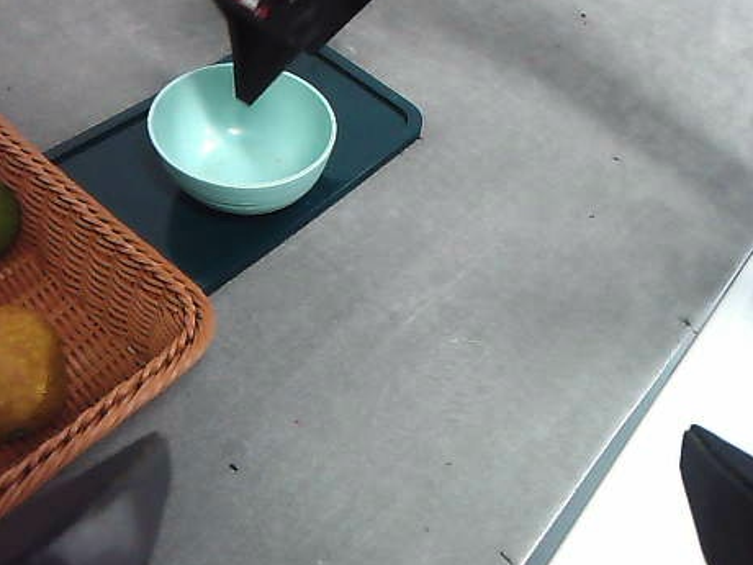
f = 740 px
After flipping this image so left swaps with right, is the wicker basket near (107, 303) on the left or right? Return JSON.
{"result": "right"}
Is the left half of the image free of the golden oval fruit near (0, 370)? Return JSON.
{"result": "no"}
To approach the golden oval fruit near (0, 370) from its side facing toward the gripper, should you come in from the right or left, in the camera's view? Return JSON.
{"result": "right"}
